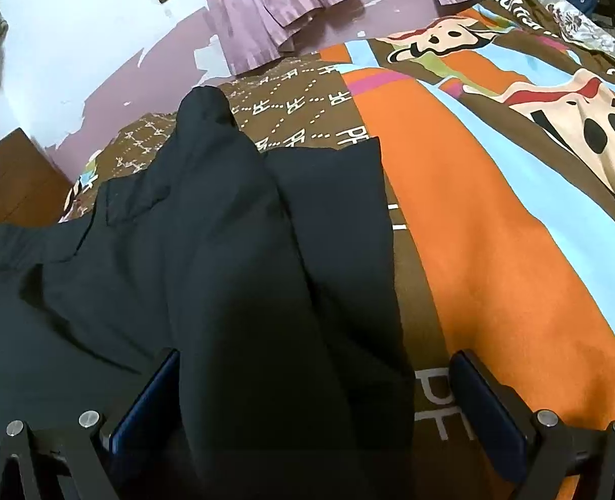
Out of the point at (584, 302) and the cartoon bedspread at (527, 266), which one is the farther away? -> The cartoon bedspread at (527, 266)
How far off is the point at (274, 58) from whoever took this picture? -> About 85.7 centimeters
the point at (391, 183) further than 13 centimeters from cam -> Yes
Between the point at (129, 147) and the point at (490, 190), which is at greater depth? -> The point at (129, 147)
